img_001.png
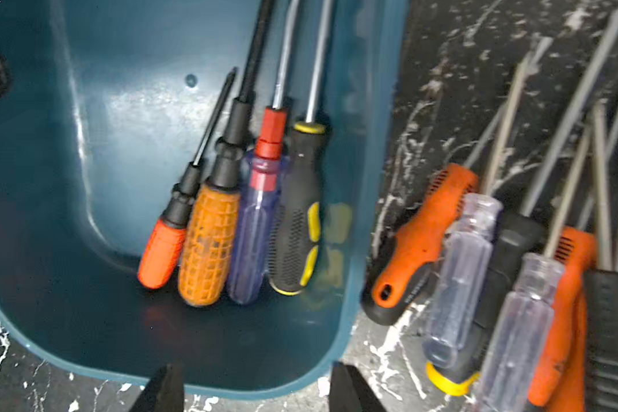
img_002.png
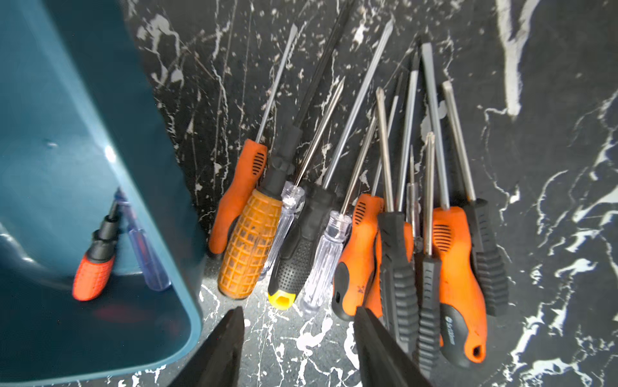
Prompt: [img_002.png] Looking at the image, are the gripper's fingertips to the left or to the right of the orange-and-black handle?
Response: Right

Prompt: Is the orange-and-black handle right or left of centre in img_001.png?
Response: Right

